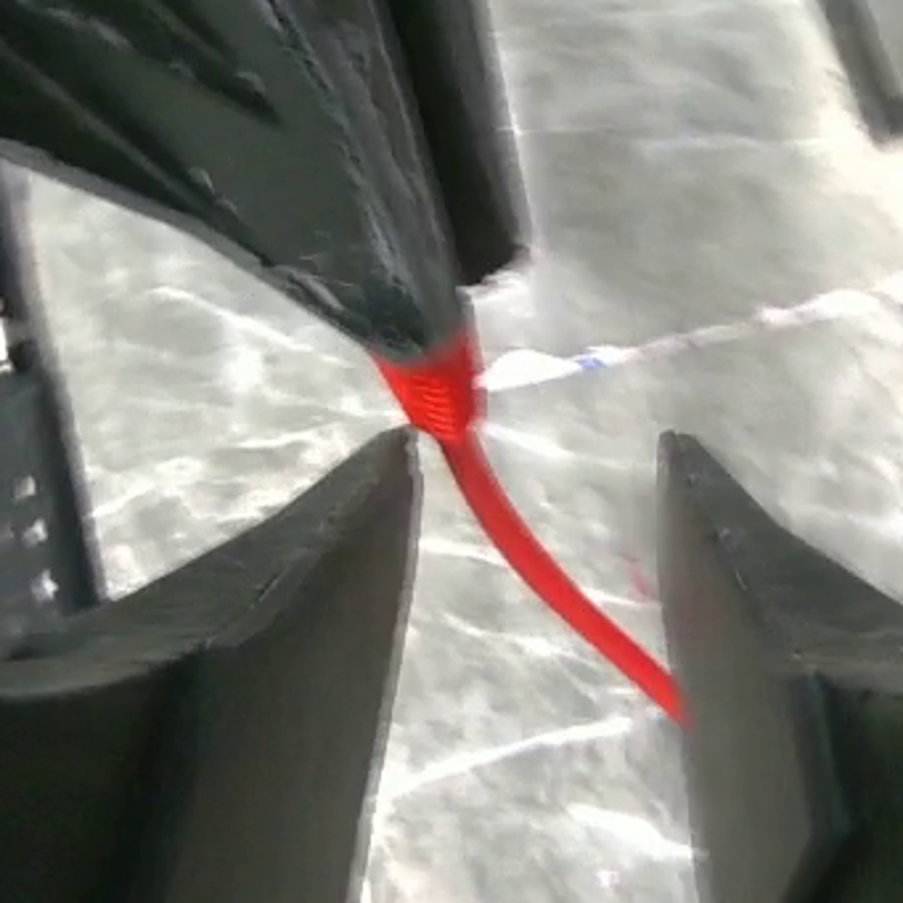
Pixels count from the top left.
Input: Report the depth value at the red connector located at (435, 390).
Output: about 0.129 meters
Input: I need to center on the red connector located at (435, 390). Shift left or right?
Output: left
